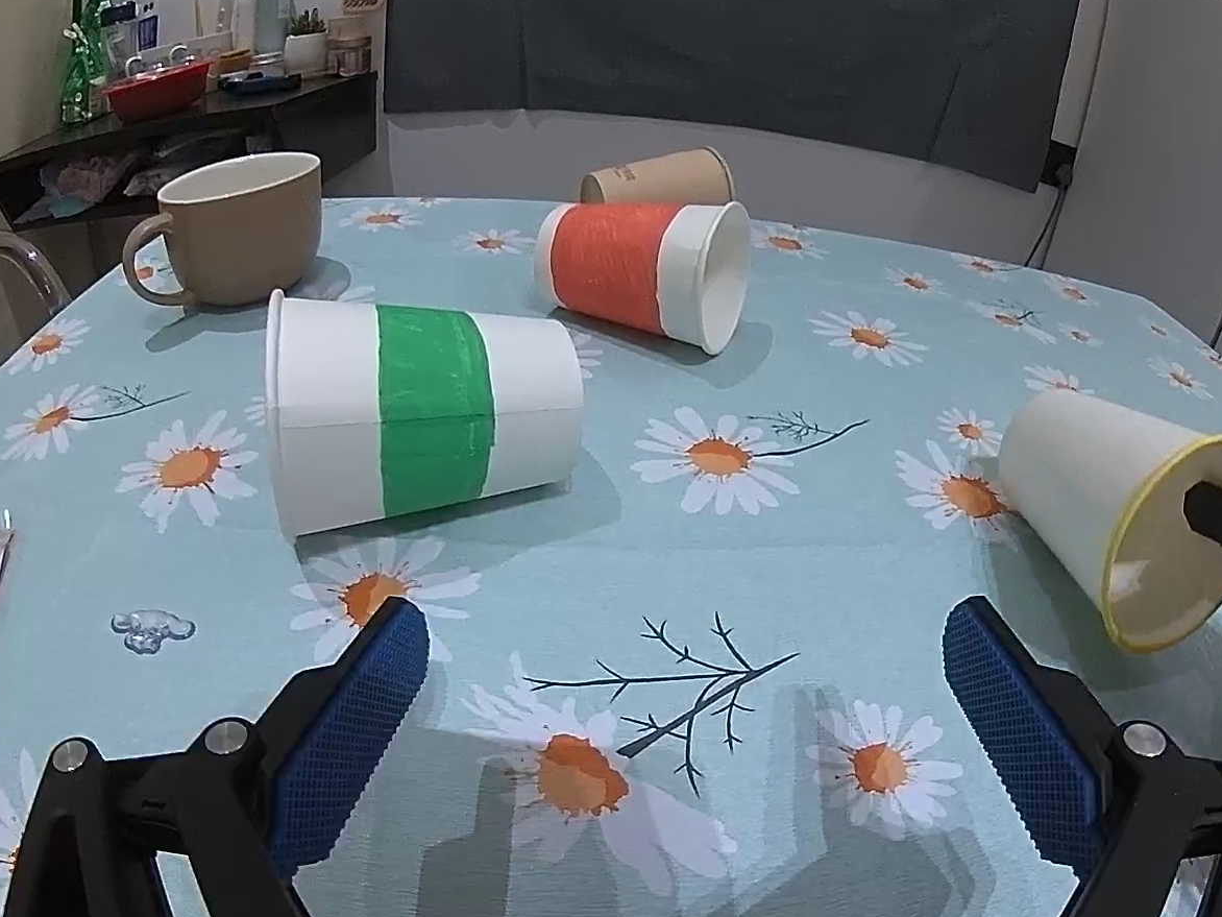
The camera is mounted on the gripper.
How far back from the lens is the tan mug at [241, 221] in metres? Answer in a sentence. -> I'd say 0.251 m.
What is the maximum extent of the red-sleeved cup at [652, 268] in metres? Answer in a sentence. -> It measures roughly 0.108 m.
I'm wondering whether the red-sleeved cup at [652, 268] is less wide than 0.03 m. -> no
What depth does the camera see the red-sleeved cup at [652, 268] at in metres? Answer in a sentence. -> It's roughly 0.270 m from the lens.
